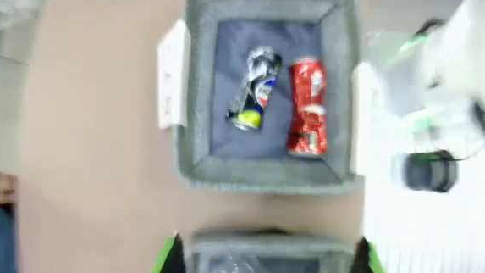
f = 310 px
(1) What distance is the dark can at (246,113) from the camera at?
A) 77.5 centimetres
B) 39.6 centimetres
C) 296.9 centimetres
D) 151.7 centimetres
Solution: B
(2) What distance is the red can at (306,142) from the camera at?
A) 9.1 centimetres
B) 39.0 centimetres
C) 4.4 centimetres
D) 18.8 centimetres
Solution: B
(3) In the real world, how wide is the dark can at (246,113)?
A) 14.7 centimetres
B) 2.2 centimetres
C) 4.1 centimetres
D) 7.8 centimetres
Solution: C
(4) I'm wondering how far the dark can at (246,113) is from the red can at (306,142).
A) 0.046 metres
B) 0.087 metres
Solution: B
